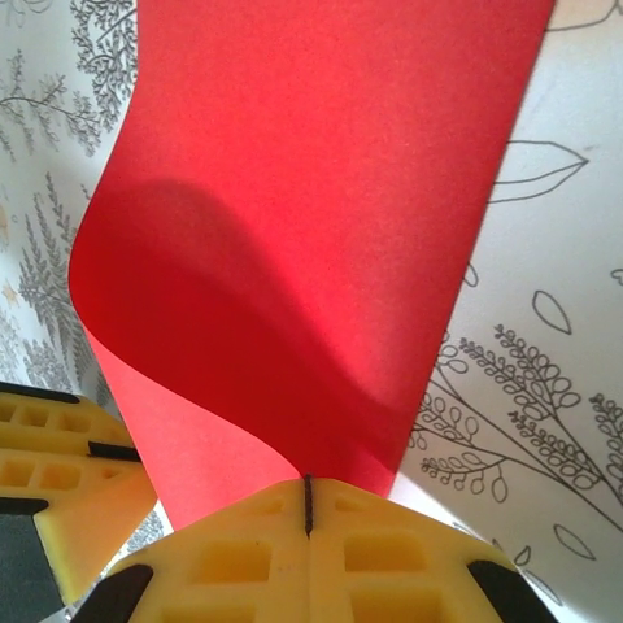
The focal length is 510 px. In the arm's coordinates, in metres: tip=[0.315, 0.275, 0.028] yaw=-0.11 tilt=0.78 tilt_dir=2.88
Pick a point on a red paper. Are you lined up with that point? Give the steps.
Red paper: at (282, 221)
Spot straight below the gripper: (359, 467)
Error right in the image ≈ -0.019 m
Error up in the image ≈ 0.048 m
Image right, in the arm's axes = (cos(yaw), sin(yaw)) = (cos(-0.11), sin(-0.11)) = (0.994, -0.110)
Image up, in the arm's axes = (-sin(yaw), cos(yaw)) = (0.110, 0.994)
Move = error right × image right + error up × image up = -0.019 × (0.994, -0.110) + 0.048 × (0.110, 0.994) = (-0.014, 0.050) m
Goal = tip + move = (0.315, 0.275) + (-0.014, 0.050) = (0.301, 0.325) m
Length of the move = √((-0.014)² + 0.050²) = 0.052 m
Lined up (within 0.02 m)? 0.052 ≥ 0.02, so no
